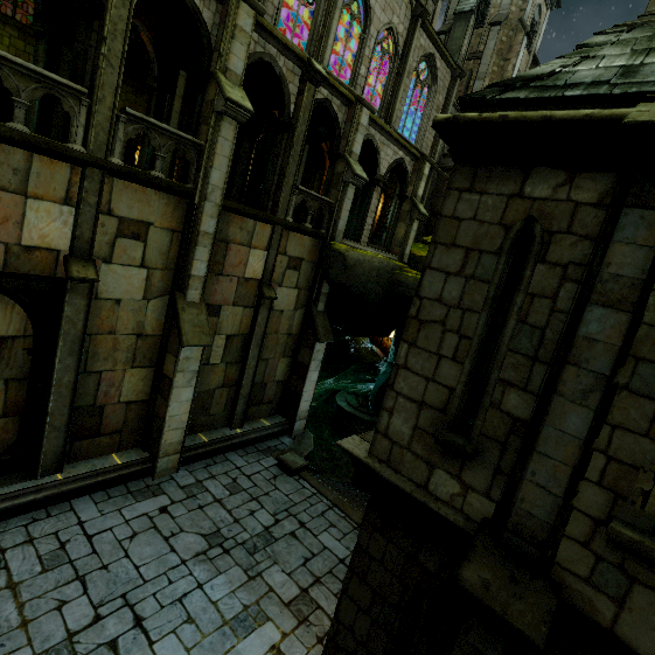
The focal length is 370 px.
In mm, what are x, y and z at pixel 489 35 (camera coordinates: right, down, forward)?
(11581, -20809, 25406)

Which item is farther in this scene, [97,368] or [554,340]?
[97,368]

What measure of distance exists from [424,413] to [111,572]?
852cm

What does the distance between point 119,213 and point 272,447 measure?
398 inches

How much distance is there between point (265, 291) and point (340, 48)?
19.4m

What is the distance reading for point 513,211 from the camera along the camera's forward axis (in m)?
3.85

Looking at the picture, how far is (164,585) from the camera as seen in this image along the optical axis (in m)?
8.71

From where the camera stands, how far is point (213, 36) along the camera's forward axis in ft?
33.4

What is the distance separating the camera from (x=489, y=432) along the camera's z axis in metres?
4.01

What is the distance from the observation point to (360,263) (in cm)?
1507

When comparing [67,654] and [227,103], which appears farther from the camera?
[227,103]

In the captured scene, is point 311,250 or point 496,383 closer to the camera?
point 496,383

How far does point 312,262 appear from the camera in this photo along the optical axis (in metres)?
15.5

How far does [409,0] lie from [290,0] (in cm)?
1166

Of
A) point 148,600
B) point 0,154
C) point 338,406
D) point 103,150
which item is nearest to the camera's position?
point 0,154

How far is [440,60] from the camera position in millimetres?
22906

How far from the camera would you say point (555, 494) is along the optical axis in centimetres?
354

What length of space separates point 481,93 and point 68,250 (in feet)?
31.0

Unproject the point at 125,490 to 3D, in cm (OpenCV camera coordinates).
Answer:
(-580, 469, 1116)

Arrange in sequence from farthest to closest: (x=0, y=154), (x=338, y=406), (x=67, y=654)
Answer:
(x=338, y=406) > (x=0, y=154) > (x=67, y=654)

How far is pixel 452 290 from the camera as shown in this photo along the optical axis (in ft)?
14.0

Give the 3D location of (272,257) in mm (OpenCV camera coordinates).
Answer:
(-2014, -2621, 13812)

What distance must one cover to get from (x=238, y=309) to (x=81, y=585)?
825 centimetres
